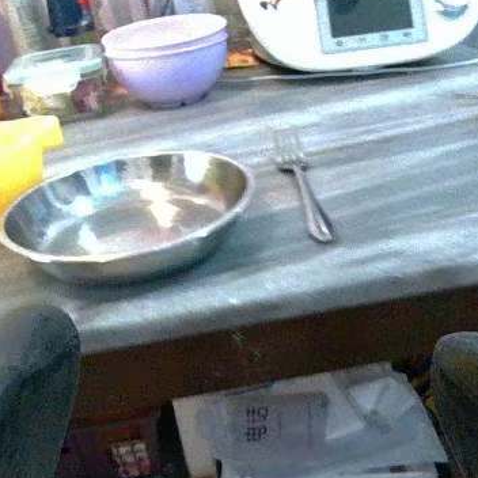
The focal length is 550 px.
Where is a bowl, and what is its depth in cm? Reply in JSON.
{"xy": [132, 219], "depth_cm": 37.4}
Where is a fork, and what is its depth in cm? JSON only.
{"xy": [289, 158], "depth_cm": 44.3}
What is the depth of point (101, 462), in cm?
100.2
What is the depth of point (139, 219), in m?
0.373
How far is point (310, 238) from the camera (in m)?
0.334
